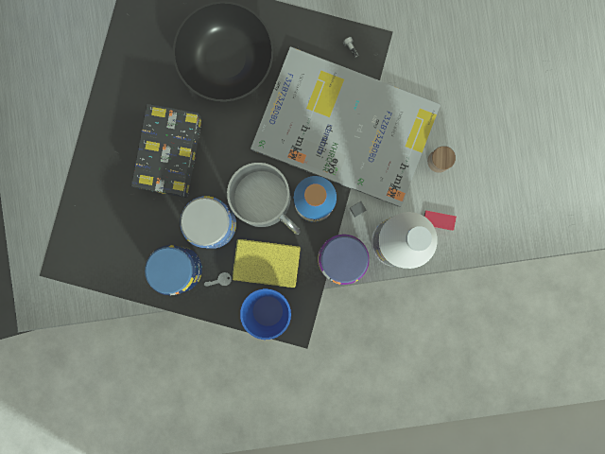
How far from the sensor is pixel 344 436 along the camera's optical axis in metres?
2.074

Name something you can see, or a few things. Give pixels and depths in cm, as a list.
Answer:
- bottle [315,199]: 126.8 cm

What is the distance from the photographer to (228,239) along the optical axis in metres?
1.398

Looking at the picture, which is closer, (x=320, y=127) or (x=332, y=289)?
(x=320, y=127)

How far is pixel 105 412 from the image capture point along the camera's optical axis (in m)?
2.077

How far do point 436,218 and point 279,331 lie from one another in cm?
29.7

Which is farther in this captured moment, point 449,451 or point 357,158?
point 449,451

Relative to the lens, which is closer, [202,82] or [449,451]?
[202,82]

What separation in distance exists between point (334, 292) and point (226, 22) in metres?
0.817

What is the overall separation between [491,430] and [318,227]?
2.395 ft

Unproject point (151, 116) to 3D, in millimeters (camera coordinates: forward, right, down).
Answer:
(1387, -224, -163)

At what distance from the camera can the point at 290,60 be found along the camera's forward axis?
143.4 centimetres

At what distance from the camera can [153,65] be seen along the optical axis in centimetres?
145.1

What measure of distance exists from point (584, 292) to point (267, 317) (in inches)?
37.06

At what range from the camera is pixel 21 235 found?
1.446 metres

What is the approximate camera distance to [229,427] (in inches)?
81.71

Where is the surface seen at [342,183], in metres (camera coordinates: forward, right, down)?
(1.428, 0.061, -0.066)

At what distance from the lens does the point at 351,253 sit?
1.287 m
